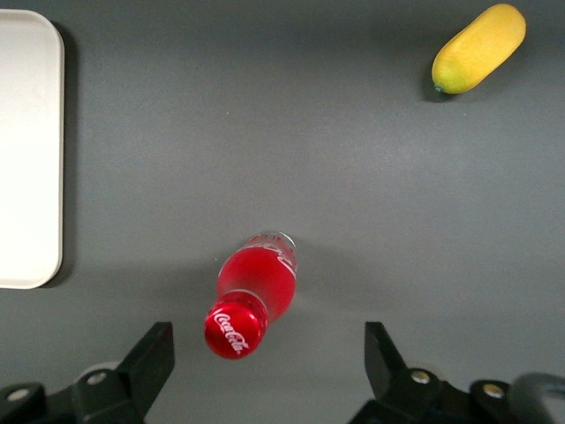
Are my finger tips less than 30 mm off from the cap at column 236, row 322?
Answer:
yes
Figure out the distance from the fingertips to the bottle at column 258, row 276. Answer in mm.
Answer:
About 38 mm from the bottle at column 258, row 276.
